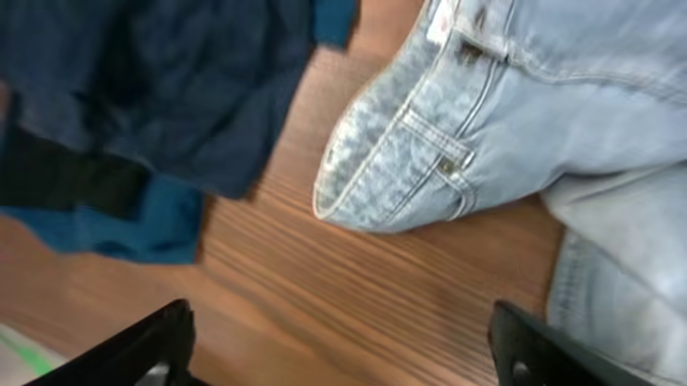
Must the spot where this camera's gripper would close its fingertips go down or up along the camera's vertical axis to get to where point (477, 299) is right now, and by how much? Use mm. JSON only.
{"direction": "down", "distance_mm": 55}

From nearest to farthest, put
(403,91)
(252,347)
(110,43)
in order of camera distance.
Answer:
(403,91) < (110,43) < (252,347)

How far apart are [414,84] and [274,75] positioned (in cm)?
12.4

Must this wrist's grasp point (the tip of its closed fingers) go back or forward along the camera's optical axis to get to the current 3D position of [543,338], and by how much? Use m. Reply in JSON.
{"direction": "back", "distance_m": 0.024}

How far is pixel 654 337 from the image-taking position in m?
0.27

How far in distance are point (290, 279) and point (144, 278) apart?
6.12 inches

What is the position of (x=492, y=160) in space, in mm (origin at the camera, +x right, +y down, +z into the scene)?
(88, -20, 206)

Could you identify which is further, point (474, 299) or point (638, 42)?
point (474, 299)

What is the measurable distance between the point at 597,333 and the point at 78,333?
0.50 m

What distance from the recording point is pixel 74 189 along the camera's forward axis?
0.29 m

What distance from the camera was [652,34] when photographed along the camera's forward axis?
22.6 cm

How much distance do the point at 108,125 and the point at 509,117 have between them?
307 millimetres

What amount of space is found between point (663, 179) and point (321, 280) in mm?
273

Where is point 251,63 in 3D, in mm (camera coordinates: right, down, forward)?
(-73, -102, 272)

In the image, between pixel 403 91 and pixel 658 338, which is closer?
pixel 403 91

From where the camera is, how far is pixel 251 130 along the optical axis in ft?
0.96

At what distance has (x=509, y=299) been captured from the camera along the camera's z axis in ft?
0.94

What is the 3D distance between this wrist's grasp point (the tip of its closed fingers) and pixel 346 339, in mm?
244

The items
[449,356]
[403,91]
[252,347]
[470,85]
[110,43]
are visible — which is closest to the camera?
[470,85]

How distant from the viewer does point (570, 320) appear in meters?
0.28

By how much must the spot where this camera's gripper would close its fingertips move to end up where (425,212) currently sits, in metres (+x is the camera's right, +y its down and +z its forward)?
(0.057, -0.021, 0.145)

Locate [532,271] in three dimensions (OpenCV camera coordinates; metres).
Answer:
(0.152, 0.063, 0.279)

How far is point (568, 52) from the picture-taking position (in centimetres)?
22.1

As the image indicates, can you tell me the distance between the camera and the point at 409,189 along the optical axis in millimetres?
228

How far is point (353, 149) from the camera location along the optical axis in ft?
0.77

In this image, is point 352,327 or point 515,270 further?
point 352,327
